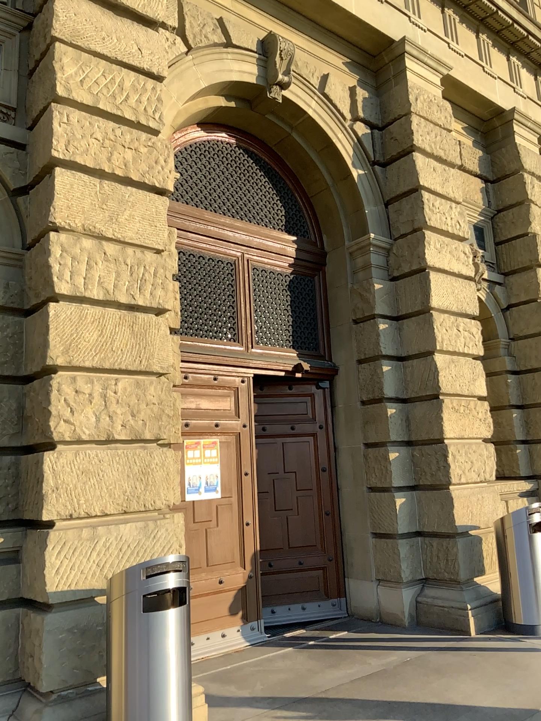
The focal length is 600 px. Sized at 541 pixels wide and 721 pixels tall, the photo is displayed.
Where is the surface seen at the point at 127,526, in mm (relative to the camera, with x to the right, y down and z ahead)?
(-992, 1212, 4176)

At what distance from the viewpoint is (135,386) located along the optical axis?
174 inches

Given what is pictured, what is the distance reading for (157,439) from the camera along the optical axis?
4.46 meters

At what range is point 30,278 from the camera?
15.2 ft

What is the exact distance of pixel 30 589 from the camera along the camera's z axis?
395cm

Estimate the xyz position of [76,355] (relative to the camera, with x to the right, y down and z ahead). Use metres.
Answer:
(-1.33, 0.01, 4.14)

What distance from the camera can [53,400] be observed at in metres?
4.02

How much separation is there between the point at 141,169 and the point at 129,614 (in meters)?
3.28

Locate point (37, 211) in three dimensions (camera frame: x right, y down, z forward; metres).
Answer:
(-1.82, -1.11, 4.69)

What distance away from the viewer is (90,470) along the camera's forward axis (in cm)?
408

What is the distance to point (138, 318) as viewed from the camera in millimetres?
4531

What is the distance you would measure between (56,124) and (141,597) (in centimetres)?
331

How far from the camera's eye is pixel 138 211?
4.74 meters

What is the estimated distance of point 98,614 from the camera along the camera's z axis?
3908mm
